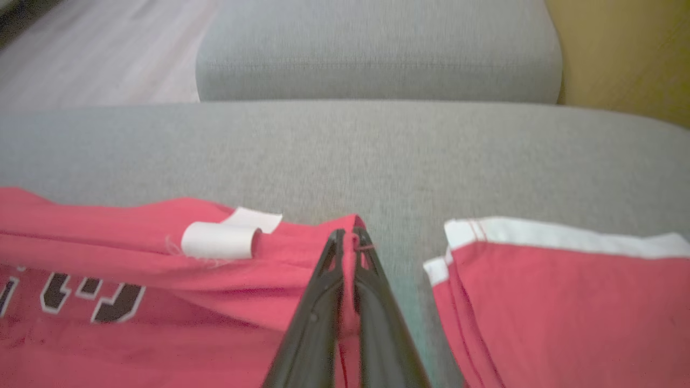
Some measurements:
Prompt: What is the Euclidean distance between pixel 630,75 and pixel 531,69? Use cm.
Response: about 10.7 centimetres

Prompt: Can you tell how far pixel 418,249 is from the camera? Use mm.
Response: about 173 millimetres

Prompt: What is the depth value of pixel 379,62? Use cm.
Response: about 34.9 centimetres

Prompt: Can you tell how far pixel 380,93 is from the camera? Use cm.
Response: about 36.4 centimetres

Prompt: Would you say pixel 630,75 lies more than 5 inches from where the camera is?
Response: yes

